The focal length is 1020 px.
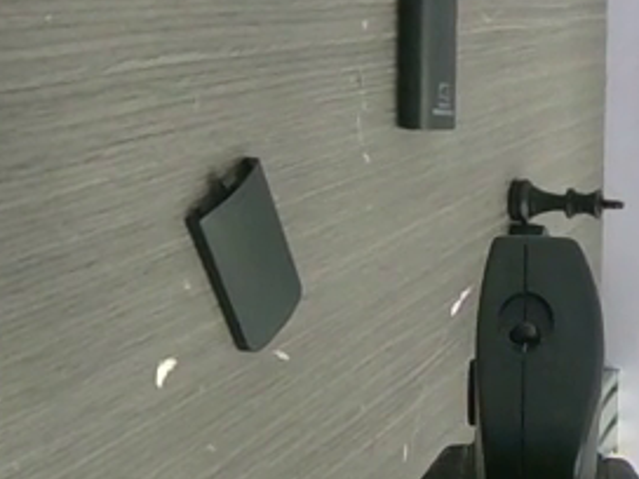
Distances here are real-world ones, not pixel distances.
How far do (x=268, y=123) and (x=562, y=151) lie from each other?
347 millimetres

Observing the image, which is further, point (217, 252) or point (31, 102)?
point (217, 252)

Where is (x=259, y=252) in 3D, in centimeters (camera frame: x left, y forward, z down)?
(1.8, 35.6, 0.5)

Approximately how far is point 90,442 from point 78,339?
3.0 cm

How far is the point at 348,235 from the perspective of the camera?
418 mm

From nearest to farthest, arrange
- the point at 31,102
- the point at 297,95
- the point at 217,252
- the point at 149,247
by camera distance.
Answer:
the point at 31,102, the point at 149,247, the point at 217,252, the point at 297,95

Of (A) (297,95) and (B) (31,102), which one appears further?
(A) (297,95)

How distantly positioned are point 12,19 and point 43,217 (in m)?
0.05

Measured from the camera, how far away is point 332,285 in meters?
0.41

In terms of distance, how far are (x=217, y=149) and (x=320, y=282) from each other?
8.1 centimetres

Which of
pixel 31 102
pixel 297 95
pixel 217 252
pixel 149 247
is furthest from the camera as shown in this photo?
pixel 297 95

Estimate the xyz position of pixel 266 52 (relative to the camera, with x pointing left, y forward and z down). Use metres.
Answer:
(0.016, 0.363, -0.062)

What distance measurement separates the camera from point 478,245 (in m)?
0.54

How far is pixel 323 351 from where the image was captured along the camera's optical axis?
0.41m

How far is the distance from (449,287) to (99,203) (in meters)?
0.25

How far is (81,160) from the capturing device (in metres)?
0.29

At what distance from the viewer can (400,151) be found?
0.46m

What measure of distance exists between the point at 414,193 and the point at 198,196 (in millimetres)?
156

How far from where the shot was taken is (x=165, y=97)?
321 mm

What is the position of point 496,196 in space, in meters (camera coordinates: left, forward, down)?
(-0.098, 0.559, -0.024)

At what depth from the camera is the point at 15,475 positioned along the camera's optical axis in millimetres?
275

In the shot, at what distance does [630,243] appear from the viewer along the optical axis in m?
0.79
